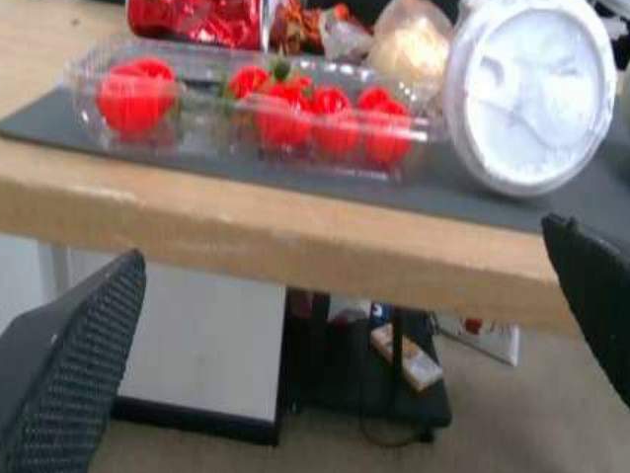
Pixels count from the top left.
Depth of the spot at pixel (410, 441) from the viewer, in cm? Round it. About 117 centimeters.
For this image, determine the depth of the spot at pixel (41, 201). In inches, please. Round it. About 8 inches.
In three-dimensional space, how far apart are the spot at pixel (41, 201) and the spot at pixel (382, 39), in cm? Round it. About 27 centimeters.
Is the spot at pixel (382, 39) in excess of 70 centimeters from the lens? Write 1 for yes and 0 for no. 0
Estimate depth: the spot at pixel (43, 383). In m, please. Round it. About 0.08 meters.
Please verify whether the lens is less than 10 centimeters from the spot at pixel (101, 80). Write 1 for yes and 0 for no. 0
